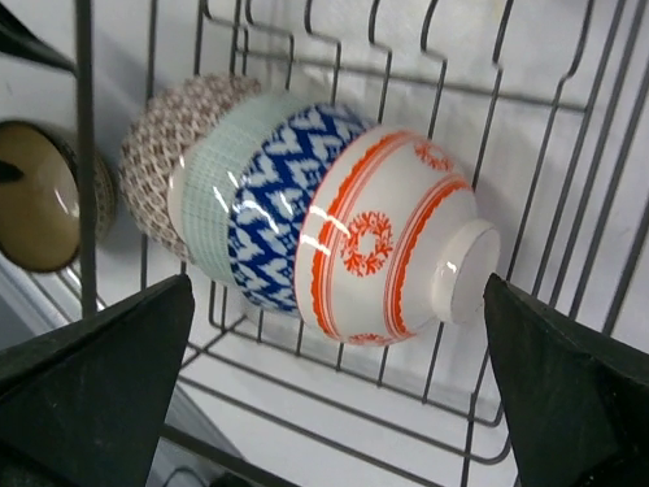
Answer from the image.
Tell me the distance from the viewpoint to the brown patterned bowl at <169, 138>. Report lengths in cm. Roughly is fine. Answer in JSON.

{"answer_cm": 25}

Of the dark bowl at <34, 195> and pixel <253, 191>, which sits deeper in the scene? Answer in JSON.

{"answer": "dark bowl at <34, 195>"}

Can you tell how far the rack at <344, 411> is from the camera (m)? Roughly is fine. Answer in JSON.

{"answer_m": 0.37}

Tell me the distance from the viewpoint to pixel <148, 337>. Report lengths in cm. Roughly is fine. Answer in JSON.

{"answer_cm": 12}

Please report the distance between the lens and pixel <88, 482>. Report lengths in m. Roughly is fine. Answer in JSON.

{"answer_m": 0.10}

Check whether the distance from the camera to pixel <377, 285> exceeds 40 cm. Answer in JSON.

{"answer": false}

